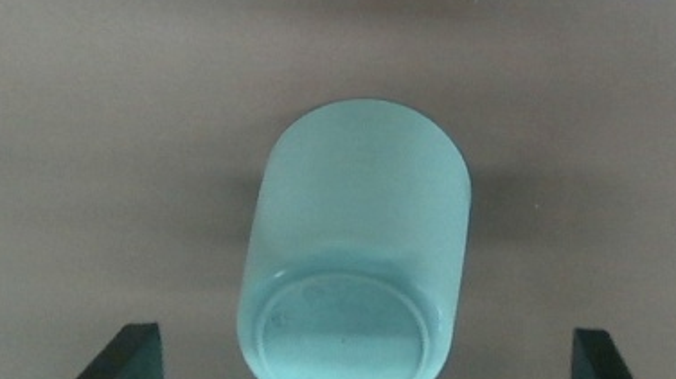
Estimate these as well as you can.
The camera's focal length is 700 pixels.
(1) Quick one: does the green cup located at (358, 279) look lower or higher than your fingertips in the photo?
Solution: higher
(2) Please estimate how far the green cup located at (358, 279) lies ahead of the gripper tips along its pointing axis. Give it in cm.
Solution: 1.2
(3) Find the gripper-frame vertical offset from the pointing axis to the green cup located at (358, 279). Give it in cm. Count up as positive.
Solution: 1.2
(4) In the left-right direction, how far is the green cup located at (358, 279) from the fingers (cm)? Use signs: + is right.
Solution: -0.4
